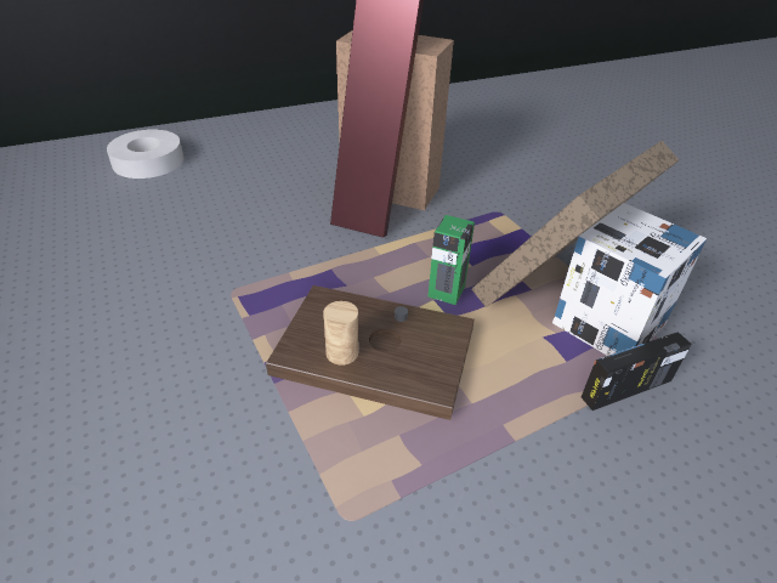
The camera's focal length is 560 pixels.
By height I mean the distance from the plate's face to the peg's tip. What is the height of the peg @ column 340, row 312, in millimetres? 36 millimeters.
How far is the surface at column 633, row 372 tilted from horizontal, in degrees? 90°.
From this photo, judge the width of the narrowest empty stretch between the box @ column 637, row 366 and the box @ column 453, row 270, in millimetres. 111 millimeters.
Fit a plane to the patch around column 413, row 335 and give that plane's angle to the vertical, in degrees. 90°.
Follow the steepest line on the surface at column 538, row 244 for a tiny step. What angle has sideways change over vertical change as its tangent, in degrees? 0°.
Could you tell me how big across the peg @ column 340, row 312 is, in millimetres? 21 millimeters.
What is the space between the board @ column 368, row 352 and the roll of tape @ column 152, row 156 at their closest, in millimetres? 244 millimeters.
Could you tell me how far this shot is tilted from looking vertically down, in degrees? 49°.
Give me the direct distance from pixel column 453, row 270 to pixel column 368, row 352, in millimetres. 88 millimeters.
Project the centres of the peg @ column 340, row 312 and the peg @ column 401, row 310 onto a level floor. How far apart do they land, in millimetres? 52 millimeters.
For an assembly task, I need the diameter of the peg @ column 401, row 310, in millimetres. 9 millimeters.
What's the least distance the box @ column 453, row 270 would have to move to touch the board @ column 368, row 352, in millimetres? 22 millimeters.
